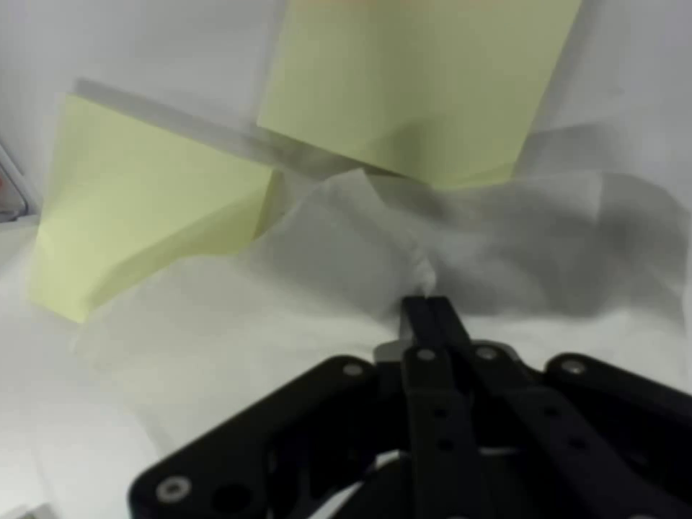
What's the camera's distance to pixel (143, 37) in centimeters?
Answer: about 17.4 centimeters
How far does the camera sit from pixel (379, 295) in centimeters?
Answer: about 16.4 centimeters
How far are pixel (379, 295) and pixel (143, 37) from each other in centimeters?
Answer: about 11.5 centimeters
